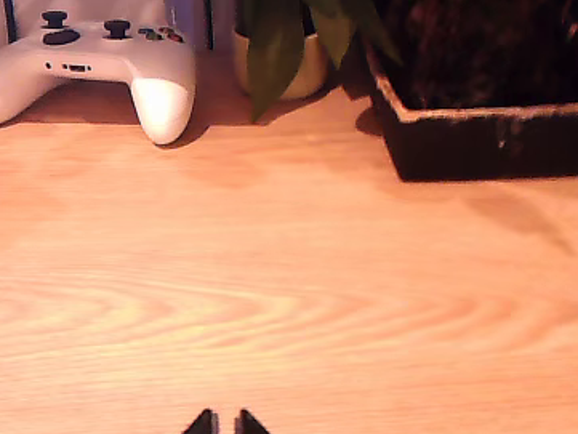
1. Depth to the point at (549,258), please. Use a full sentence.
The estimated depth of the point at (549,258) from the camera is 0.342 metres.
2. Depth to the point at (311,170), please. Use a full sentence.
The estimated depth of the point at (311,170) from the camera is 0.413 metres.
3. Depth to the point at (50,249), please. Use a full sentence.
The estimated depth of the point at (50,249) from the camera is 0.355 metres.
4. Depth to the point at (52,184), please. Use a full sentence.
The estimated depth of the point at (52,184) from the camera is 0.406 metres.
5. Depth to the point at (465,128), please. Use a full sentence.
The estimated depth of the point at (465,128) from the camera is 0.385 metres.
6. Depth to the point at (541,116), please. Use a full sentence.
The estimated depth of the point at (541,116) from the camera is 0.382 metres.
